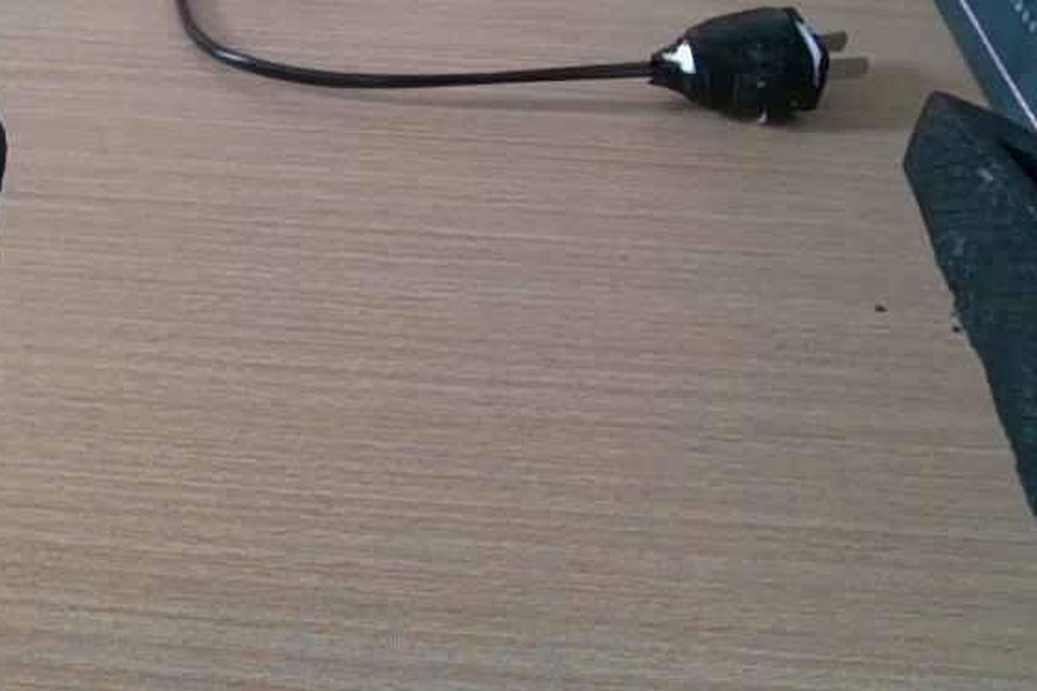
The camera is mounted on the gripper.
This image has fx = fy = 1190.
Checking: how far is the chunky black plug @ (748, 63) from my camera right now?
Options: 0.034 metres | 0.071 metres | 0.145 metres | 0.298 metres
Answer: 0.298 metres
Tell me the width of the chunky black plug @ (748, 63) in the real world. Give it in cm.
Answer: 2.8 centimetres
